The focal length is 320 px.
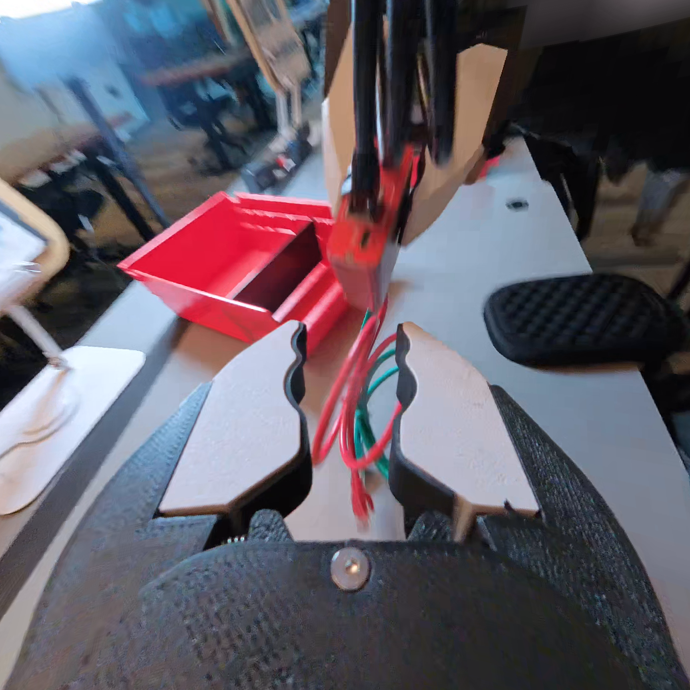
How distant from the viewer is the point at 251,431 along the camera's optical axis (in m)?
0.078

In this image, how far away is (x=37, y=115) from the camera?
3928 millimetres

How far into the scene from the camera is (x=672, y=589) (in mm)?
209

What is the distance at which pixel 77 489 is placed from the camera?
35.6 centimetres

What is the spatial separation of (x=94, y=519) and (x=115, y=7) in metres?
0.838

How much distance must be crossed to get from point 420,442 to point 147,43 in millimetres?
4232

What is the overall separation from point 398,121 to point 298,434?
10.8cm

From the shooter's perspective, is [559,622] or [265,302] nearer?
[559,622]

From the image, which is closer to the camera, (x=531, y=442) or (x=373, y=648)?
(x=373, y=648)

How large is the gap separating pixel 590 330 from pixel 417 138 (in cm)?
30.0

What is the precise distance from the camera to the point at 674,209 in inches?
60.21

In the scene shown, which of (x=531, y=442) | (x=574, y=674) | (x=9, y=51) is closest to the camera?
(x=574, y=674)

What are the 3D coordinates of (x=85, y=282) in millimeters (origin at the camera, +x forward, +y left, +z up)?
(2185, 1714, 416)

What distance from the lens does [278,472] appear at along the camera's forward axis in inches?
2.69

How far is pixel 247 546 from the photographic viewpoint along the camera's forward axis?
0.173 feet

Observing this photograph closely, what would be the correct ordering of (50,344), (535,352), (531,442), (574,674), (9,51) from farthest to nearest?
(9,51) > (50,344) > (535,352) > (531,442) > (574,674)

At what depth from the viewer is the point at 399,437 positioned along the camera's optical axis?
76 mm

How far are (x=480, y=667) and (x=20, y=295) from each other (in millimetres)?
500

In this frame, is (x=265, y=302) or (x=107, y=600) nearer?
(x=107, y=600)

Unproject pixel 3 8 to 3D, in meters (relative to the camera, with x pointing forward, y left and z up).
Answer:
(0.461, 0.471, 0.465)

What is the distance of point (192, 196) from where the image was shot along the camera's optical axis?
2897mm

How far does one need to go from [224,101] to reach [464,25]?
3963 mm

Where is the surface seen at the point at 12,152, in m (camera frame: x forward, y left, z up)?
(1.672, 1.669, 0.970)
